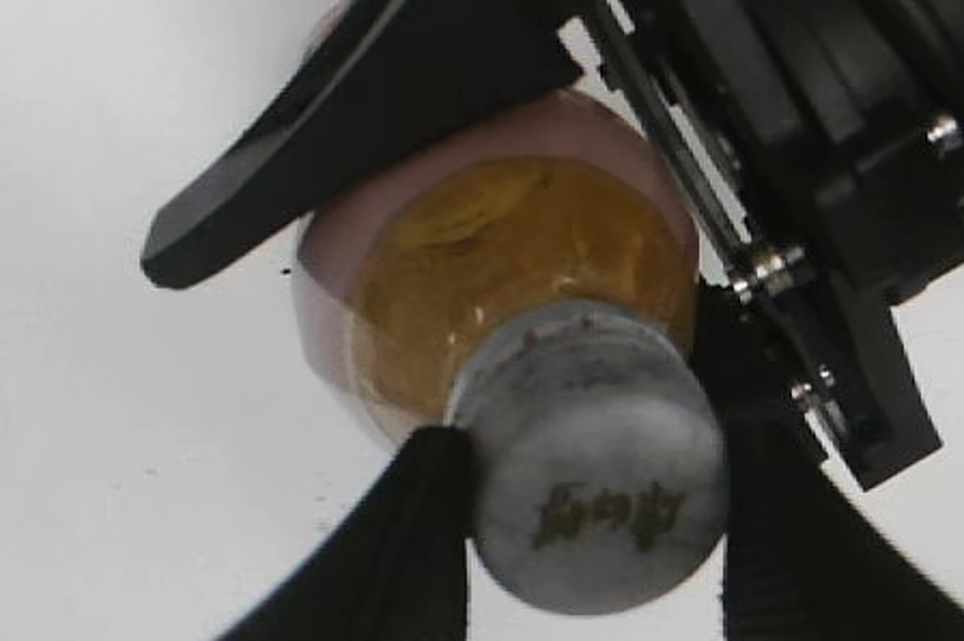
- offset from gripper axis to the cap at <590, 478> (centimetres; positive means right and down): (-0.1, -1.1)
